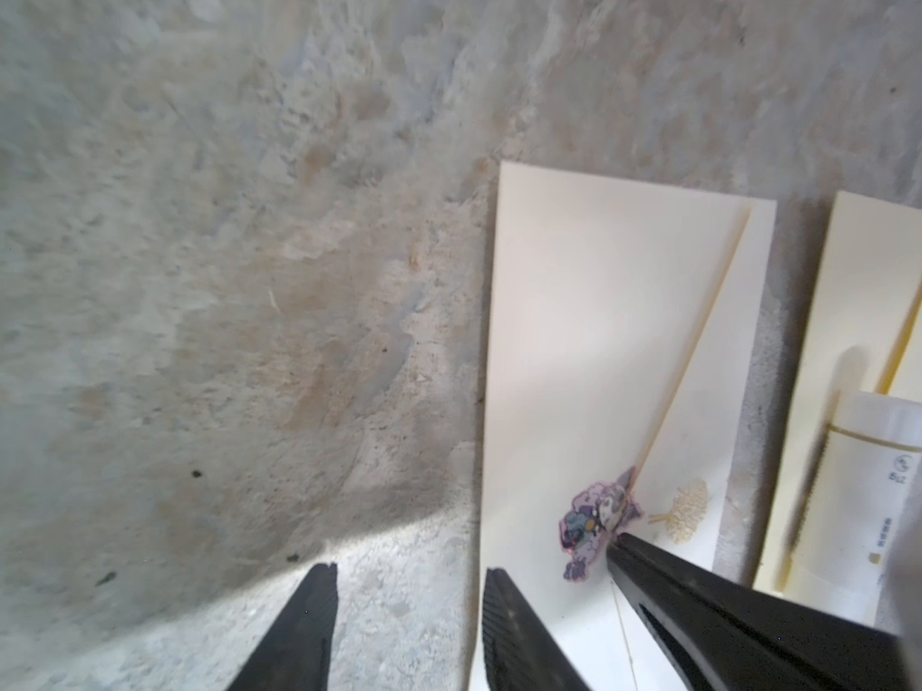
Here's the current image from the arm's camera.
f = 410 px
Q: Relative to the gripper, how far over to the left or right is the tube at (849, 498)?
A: Roughly 17.4 centimeters to the right for the tube at (849, 498).
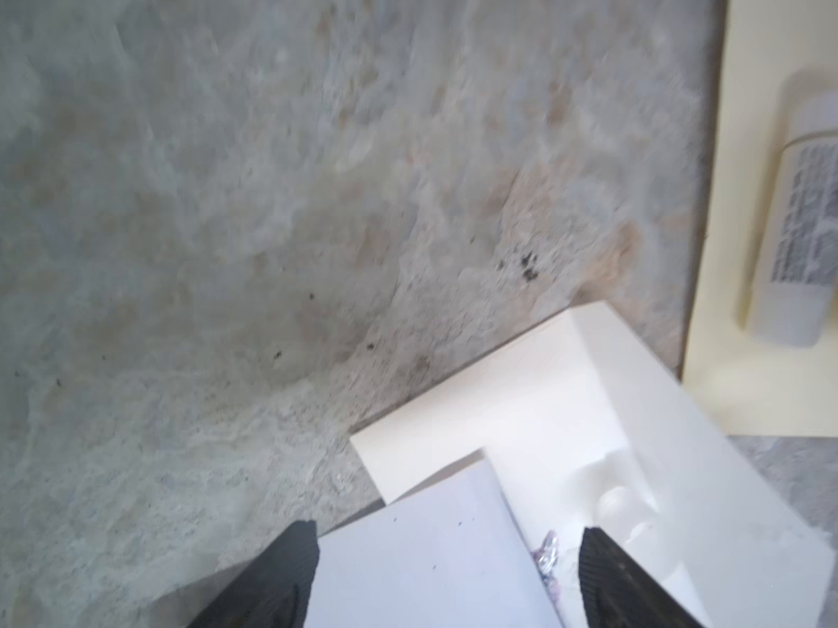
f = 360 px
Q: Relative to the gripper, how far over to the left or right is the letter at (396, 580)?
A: Roughly 2.2 centimeters to the left for the letter at (396, 580).
